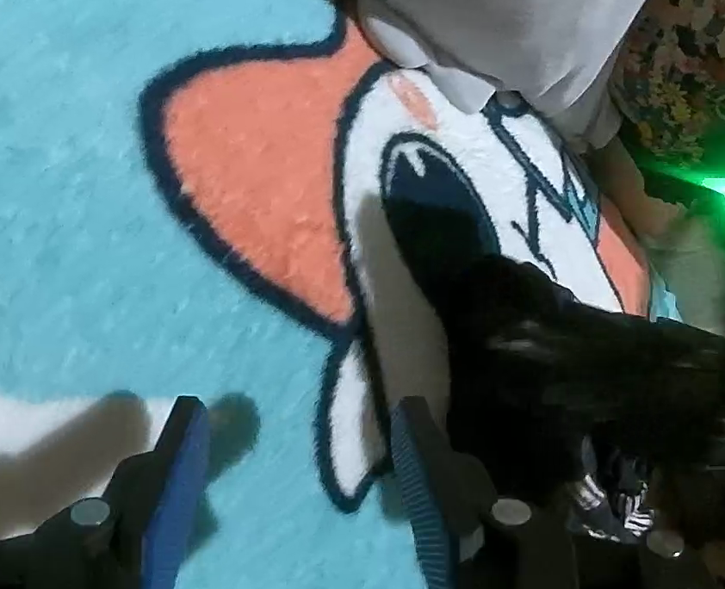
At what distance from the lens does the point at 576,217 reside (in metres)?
0.376

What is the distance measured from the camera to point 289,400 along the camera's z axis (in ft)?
0.562

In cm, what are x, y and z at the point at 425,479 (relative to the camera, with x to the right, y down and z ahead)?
(1.2, 3.4, 9.3)

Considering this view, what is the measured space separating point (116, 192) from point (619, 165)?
40.5cm

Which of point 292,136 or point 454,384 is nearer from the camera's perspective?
point 292,136

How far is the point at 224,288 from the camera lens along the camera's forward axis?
16.1 cm

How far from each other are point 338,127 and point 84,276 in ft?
0.416

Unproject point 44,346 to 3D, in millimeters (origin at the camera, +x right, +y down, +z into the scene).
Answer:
(-82, 15, 120)

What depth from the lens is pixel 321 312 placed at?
0.186m

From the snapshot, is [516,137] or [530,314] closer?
[530,314]

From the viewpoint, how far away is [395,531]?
0.637 ft

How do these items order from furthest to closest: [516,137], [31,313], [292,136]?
[516,137] > [292,136] > [31,313]

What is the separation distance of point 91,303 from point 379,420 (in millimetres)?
113

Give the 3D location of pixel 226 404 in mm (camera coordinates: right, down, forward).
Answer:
(-41, 34, 156)

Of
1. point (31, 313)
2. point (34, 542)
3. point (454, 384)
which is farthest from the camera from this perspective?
point (454, 384)

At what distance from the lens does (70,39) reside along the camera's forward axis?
13.4 cm

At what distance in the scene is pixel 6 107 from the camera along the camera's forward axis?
117 mm

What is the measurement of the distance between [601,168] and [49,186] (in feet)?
1.421

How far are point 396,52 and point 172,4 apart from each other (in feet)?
0.410

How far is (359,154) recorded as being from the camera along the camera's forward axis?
0.727 feet

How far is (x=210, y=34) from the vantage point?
0.576 ft

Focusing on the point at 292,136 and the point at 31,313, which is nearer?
the point at 31,313

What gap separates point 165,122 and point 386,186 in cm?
10.5
